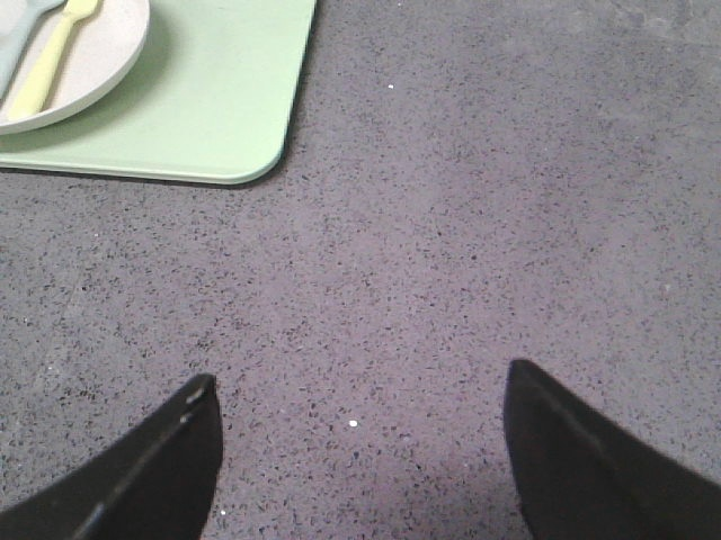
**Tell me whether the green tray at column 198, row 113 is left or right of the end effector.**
left

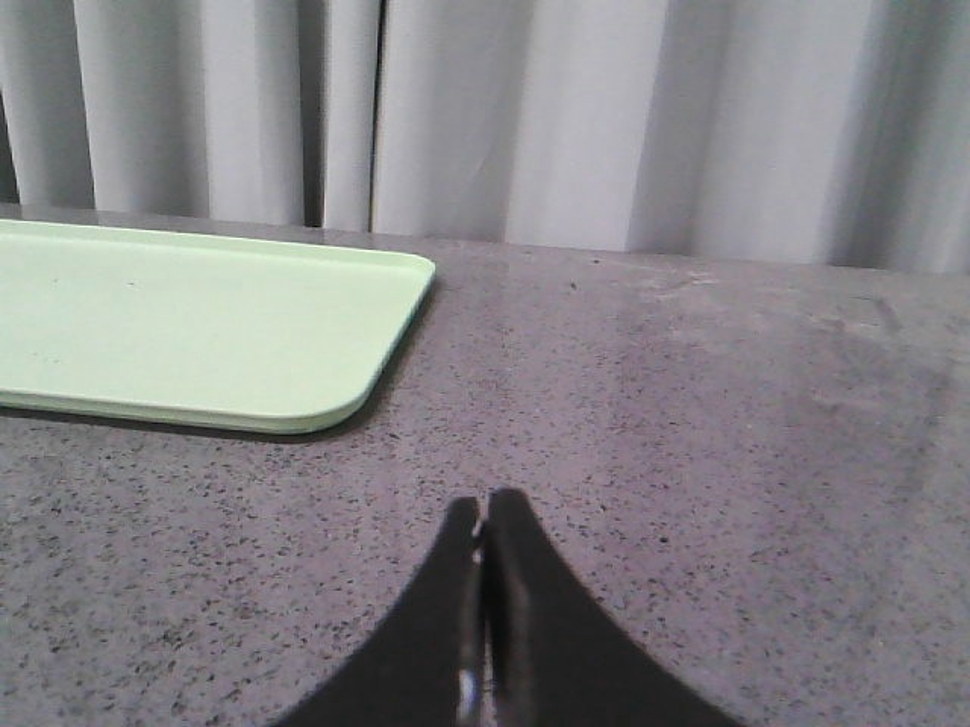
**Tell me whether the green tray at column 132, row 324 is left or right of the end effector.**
left

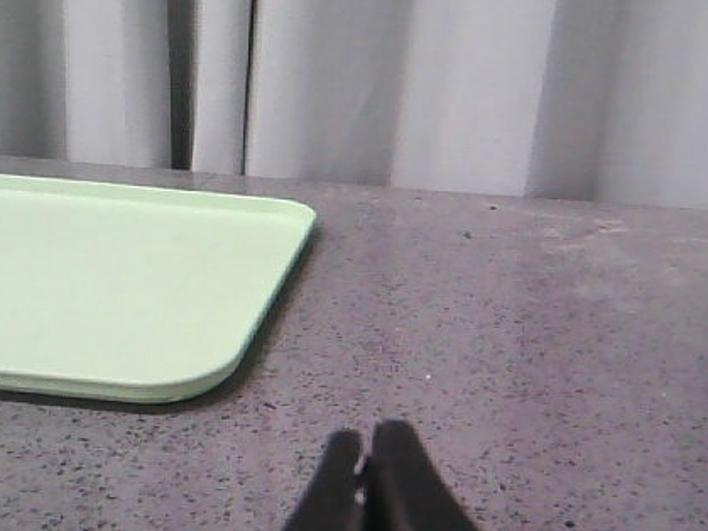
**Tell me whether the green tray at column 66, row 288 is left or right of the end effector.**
left

